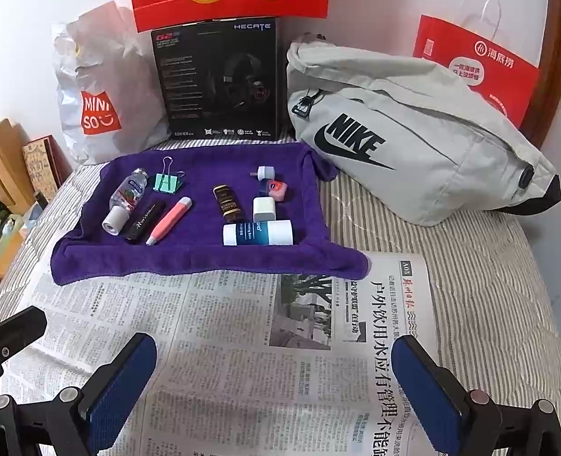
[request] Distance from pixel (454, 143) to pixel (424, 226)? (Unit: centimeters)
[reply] 13.5 centimeters
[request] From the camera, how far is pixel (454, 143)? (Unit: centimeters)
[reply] 26.5 centimeters
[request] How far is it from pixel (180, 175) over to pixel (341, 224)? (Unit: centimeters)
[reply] 26.0 centimeters
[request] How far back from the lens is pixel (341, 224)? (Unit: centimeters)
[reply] 35.7 centimeters
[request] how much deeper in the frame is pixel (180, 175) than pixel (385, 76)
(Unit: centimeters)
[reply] 8.8 centimeters
